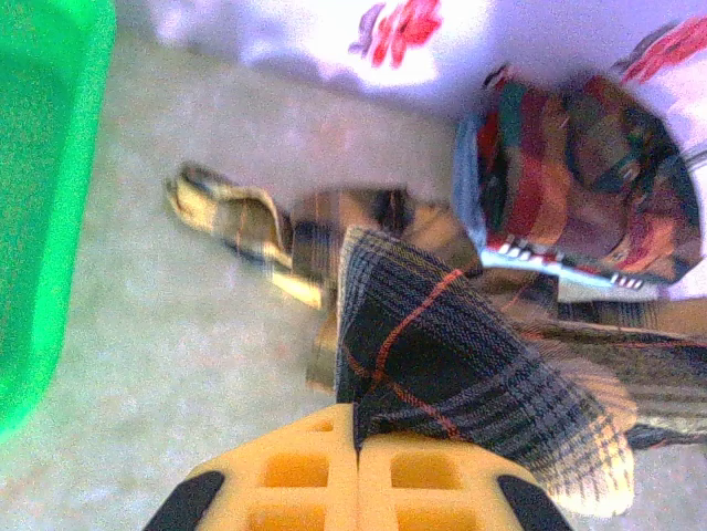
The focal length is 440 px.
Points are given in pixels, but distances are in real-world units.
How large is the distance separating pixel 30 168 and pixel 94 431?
0.720ft

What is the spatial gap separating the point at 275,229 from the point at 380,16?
9.98 inches

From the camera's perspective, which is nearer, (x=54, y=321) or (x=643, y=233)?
(x=54, y=321)

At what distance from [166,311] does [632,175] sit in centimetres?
53.9

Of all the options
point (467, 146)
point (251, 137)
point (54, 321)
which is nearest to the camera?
point (54, 321)

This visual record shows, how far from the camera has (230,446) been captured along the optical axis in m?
0.36

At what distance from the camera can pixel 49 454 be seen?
12.21 inches

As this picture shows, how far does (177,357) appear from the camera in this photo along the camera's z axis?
0.37m

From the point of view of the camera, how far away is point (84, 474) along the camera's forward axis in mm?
315

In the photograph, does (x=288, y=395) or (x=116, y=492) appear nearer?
(x=116, y=492)

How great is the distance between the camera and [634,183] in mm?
526

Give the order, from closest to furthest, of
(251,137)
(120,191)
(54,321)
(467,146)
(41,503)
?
(54,321)
(41,503)
(120,191)
(251,137)
(467,146)

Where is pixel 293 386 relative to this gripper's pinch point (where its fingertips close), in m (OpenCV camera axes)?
(-0.057, 0.083, 0.310)

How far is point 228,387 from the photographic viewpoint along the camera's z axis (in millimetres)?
379

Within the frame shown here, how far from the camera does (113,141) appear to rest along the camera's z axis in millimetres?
401

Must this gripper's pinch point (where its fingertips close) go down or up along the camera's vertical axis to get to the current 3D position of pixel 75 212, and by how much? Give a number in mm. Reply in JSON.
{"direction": "up", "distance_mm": 64}

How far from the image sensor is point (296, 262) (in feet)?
1.33

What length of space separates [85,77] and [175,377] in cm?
23.9

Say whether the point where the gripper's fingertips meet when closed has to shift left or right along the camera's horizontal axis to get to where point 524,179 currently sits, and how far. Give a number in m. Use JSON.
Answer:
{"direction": "right", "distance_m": 0.188}

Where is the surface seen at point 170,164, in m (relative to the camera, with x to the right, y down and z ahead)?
(-0.177, -0.098, 0.419)

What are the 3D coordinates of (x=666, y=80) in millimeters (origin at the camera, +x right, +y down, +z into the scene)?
(416, -245, 570)

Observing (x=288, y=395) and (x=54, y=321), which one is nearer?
(x=54, y=321)

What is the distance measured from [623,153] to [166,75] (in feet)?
1.71

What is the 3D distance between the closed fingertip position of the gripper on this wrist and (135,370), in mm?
317

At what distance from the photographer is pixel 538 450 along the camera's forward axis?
7.4 centimetres

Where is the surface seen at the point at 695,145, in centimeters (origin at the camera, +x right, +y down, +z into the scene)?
(57.2, -20.0, 71.9)

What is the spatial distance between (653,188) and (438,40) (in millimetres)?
327
